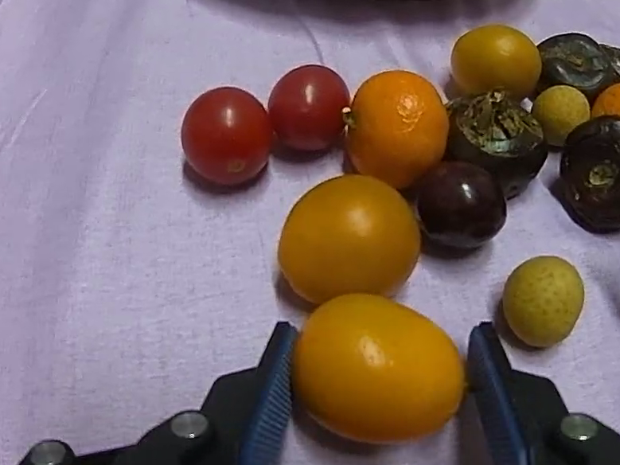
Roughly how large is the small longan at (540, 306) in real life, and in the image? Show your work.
True size ~ 2.7 cm
Edges: (527, 346), (557, 256)
Size in pixels = sqrt((557 - 527)**2 + (346 - 256)**2) = 95 px
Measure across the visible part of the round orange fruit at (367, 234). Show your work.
True size ~ 3.7 cm
Edges: (277, 248), (418, 227)
Size in pixels = sqrt((418 - 277)**2 + (248 - 227)**2) = 143 px
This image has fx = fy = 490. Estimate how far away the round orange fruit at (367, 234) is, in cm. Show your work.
Depth = focal length * true size / size in pixels = 490 * 3.7 / 143 = 12.7 cm
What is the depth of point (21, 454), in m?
0.091
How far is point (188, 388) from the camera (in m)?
0.114
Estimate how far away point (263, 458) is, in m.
0.080
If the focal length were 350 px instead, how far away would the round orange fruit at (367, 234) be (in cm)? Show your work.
Depth = focal length * true size / size in pixels = 350 * 3.7 / 143 = 9.1 cm
